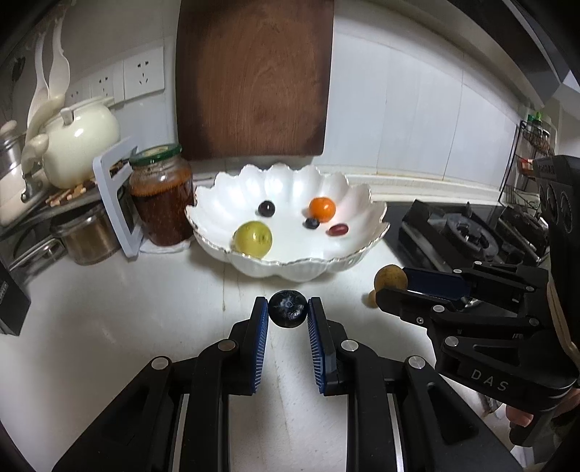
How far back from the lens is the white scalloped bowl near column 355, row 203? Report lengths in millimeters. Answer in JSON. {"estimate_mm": 363}
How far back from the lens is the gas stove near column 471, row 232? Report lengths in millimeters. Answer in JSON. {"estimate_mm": 293}
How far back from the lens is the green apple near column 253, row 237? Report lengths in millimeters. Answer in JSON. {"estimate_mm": 269}
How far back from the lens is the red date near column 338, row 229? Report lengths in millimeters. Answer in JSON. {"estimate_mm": 333}
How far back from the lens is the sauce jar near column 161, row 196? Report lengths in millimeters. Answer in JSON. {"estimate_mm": 261}
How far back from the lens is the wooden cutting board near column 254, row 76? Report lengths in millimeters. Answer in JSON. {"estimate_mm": 289}
